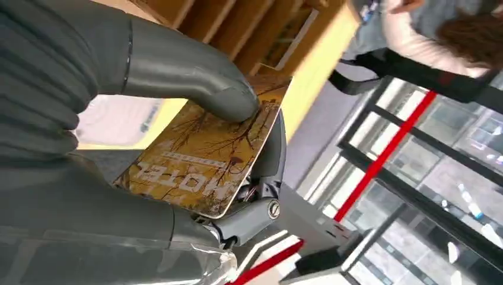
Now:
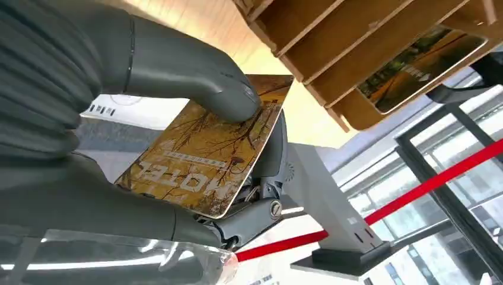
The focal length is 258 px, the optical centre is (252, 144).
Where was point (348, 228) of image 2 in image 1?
[319, 228]
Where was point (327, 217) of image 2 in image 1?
[300, 225]
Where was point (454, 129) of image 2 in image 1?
[380, 124]
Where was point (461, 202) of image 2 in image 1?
[407, 183]
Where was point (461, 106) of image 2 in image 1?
[378, 103]
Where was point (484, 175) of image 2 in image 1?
[416, 158]
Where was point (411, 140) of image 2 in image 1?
[350, 143]
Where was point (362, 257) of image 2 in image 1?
[338, 250]
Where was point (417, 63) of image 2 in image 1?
[291, 31]
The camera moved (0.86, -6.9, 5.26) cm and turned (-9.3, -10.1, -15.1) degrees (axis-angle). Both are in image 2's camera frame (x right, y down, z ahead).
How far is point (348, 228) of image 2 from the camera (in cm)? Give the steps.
In image 1: (319, 228)
Lens distortion: small
With the camera's turn undone = (319, 228) rotated by (9.3, 10.1, 15.1) degrees = (346, 208)
Parallax in y = 208 − 228 = -20 px
Pixels from centre = 208 − 144 = 64 px
Depth = (focal length × move down − pixels from centre × move ahead) ÷ parallax = (258 × (-6.9) − 64 × 5.26) ÷ (-20) = (-1780.2 − 336.64) ÷ (-20) = -2116.84 ÷ (-20) = 105.8 cm
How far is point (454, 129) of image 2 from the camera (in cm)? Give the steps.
In image 1: (380, 124)
Lens distortion: small
With the camera's turn undone = (380, 124) rotated by (9.3, 10.1, 15.1) degrees = (452, 122)
Parallax in y = 122 − 129 = -7 px, too small to triangulate
Estimated depth ≈ 258.6 cm
